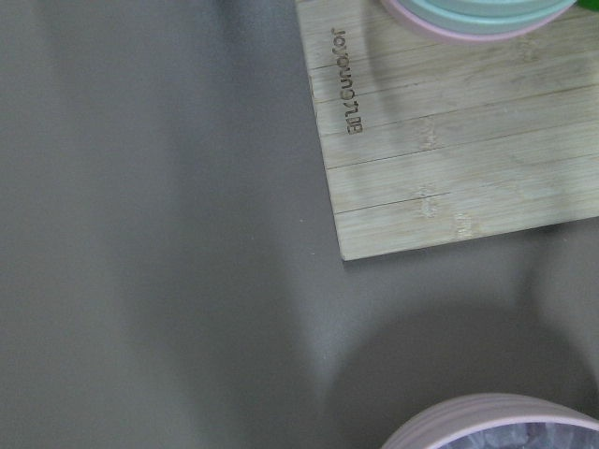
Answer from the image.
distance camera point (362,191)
29.6 cm
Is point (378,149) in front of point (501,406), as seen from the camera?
no
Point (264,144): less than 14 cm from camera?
no
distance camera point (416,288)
31.5 cm
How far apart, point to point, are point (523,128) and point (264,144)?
17.6 cm
